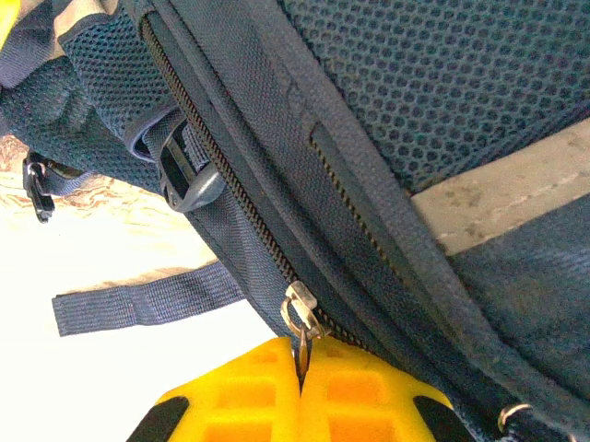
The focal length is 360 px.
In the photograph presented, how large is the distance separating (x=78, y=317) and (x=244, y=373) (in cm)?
18.8

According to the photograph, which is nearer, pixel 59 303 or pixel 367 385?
pixel 367 385

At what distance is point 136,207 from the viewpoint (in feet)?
0.675

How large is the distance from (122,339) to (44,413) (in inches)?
2.91

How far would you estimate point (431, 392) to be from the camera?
64 mm

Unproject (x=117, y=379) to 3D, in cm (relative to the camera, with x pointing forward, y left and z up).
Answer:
(20.8, 10.5, -9.3)

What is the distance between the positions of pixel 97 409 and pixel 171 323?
2.89 inches

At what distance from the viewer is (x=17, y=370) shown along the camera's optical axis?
0.224 meters

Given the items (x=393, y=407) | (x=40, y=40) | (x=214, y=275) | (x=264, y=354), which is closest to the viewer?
(x=393, y=407)

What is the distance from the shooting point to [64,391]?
216 mm

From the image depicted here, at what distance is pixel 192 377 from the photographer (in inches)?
7.79

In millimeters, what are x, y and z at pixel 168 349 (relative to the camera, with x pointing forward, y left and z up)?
(201, 72, -72)

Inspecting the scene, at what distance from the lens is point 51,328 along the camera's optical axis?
0.219 metres

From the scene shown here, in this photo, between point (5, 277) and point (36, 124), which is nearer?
point (36, 124)

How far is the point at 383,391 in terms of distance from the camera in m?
0.066

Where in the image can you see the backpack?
(442, 138)

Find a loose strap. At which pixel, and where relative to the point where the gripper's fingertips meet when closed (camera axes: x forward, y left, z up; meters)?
[138,305], offset (0.112, 0.092, -0.013)

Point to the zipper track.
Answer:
(221, 166)

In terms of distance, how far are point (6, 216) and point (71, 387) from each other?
4.51 inches

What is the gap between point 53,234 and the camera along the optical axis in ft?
0.718
